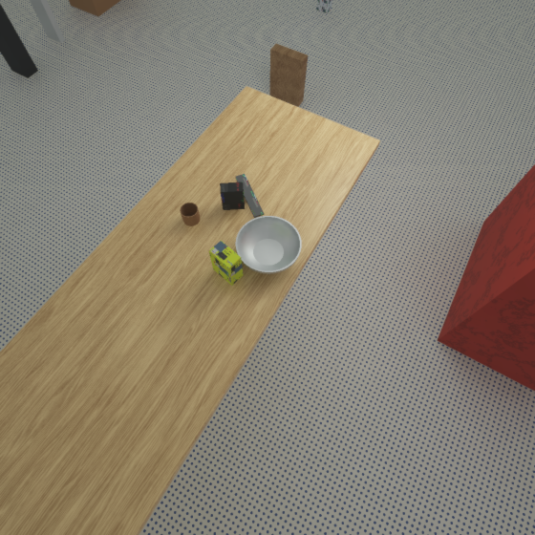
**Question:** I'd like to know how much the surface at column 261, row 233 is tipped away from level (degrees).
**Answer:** 32

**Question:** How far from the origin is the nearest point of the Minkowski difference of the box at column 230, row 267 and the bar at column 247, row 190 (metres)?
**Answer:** 0.159

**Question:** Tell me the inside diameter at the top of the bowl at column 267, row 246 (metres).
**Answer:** 0.167

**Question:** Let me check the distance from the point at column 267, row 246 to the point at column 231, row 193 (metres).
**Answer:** 0.178

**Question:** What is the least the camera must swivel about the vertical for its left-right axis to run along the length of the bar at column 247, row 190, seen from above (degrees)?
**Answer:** 68

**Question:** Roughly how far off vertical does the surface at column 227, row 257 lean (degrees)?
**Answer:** 90

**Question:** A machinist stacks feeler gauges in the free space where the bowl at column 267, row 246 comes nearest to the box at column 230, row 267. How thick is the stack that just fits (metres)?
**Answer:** 0.012

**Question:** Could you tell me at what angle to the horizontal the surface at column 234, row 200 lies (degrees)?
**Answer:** 90

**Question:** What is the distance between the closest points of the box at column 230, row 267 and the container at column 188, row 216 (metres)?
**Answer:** 0.141

